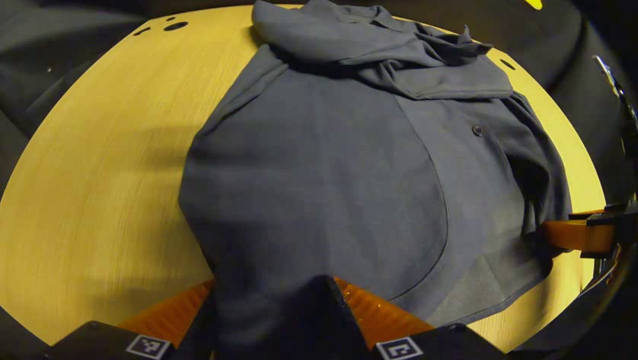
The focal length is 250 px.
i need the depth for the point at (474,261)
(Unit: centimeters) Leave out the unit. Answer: 16.6
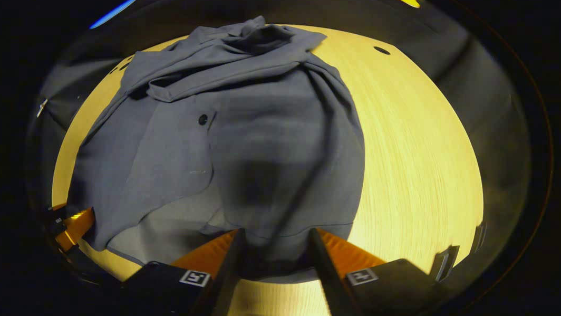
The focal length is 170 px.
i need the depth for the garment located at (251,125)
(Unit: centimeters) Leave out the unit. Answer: 17.3
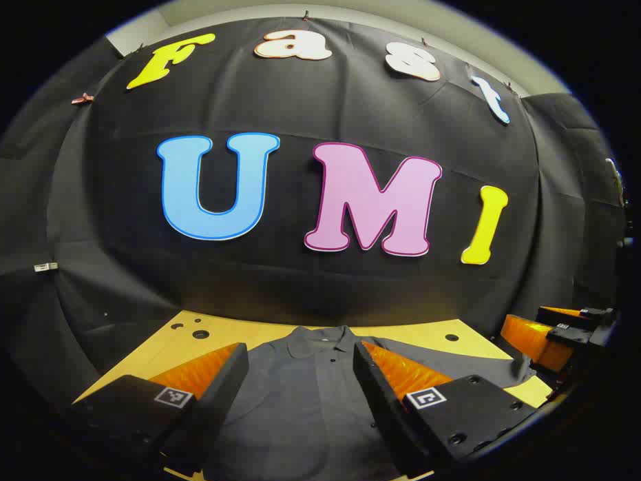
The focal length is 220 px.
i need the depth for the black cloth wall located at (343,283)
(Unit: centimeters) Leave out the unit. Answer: 62.1
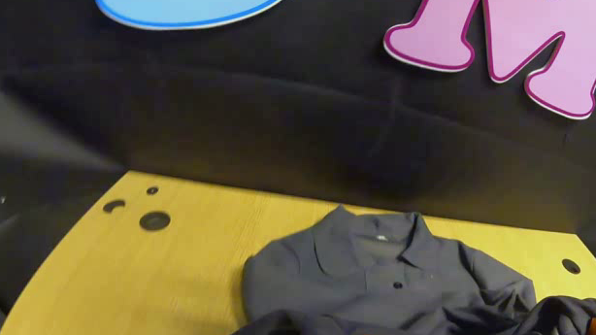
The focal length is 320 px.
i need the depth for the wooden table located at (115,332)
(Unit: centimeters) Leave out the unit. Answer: 28.3
